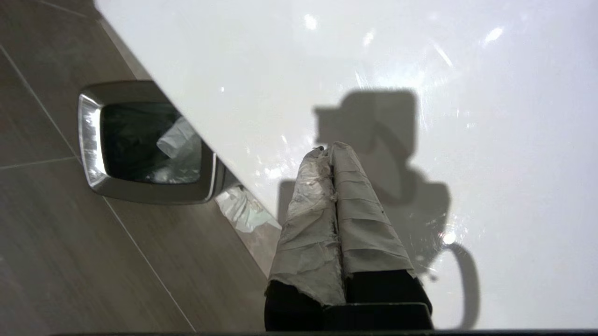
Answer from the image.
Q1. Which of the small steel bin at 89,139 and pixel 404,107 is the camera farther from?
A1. the small steel bin at 89,139

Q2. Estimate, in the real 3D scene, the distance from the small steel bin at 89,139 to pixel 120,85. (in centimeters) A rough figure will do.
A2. 10 centimetres

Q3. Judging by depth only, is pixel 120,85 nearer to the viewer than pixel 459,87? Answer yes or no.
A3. no

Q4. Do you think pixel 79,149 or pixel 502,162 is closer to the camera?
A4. pixel 502,162

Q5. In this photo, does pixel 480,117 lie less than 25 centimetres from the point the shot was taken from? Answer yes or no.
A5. yes

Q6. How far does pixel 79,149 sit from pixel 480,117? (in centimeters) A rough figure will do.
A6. 59 centimetres

